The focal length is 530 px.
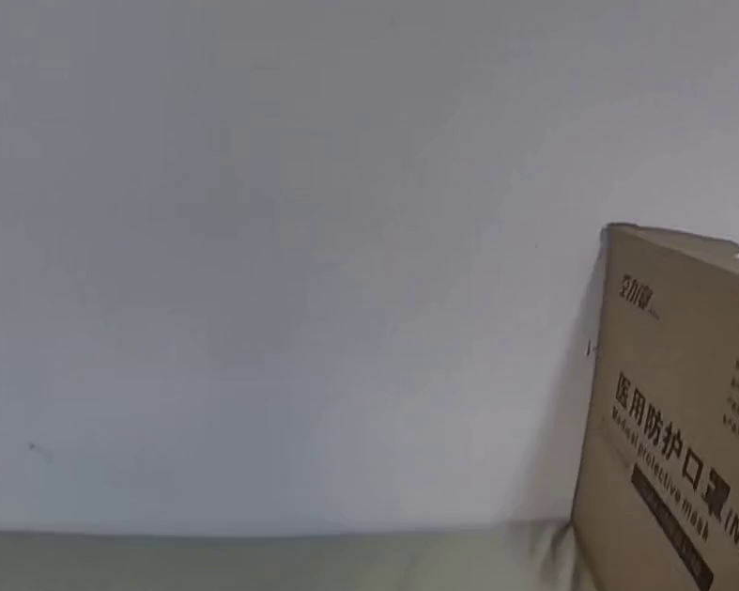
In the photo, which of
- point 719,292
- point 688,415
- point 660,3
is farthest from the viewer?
point 660,3

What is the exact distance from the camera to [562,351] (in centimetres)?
76.3

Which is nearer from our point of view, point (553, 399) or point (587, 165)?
point (587, 165)

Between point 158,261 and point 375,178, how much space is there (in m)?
0.32

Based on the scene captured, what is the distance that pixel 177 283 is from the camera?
747mm

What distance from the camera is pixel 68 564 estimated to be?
0.74m

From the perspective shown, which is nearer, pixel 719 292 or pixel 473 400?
pixel 719 292

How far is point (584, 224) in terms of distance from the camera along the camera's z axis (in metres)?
0.72

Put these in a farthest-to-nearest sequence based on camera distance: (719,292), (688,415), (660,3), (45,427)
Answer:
(45,427), (660,3), (688,415), (719,292)

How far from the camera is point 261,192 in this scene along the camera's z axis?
0.72m

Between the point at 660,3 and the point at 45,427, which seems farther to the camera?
the point at 45,427

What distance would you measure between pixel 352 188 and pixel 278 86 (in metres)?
0.17

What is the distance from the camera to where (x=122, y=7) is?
2.152 ft

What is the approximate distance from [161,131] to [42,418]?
506 mm

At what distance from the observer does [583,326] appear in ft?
2.47

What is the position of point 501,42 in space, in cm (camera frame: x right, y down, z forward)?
(16.4, -34.7, 66.5)

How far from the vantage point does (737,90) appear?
65.5cm

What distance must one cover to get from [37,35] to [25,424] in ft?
2.05

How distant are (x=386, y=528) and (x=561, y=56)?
2.532ft

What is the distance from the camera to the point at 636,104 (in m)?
0.67

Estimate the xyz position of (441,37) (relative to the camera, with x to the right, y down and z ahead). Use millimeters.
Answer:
(85, -348, 666)

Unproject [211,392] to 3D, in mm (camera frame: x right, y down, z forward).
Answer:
(-241, 138, 781)

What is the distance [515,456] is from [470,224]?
1.230ft
